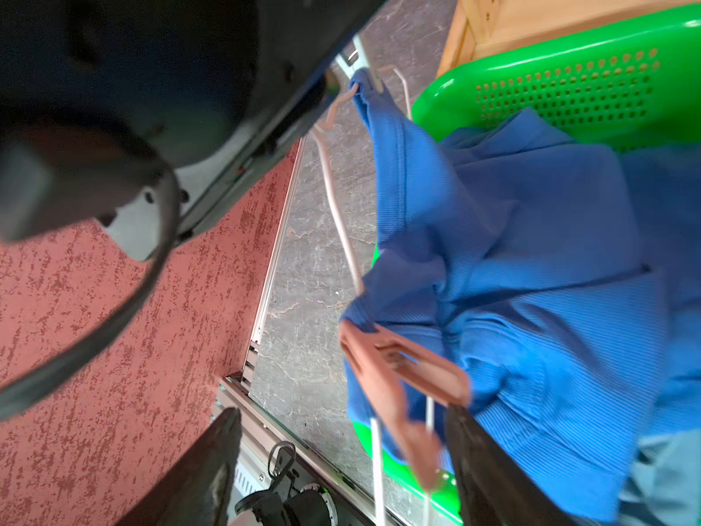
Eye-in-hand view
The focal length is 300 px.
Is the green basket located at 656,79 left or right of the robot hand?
Going by the photo, right.
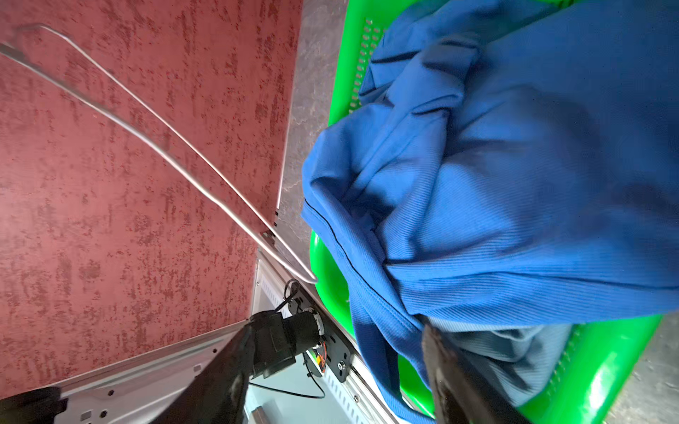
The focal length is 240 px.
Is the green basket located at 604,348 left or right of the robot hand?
Going by the photo, right.
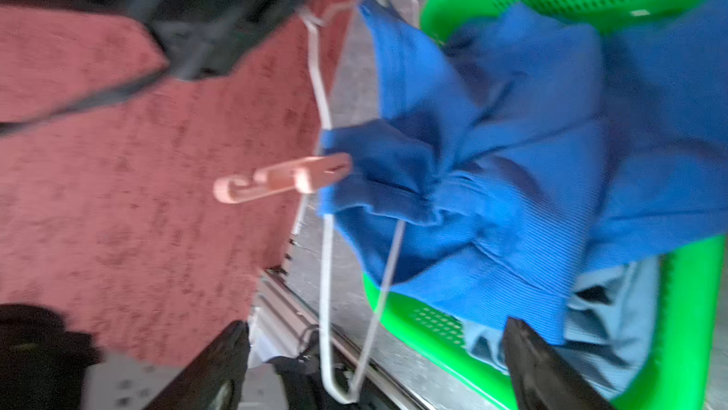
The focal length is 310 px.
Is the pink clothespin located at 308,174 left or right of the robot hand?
Going by the photo, left.
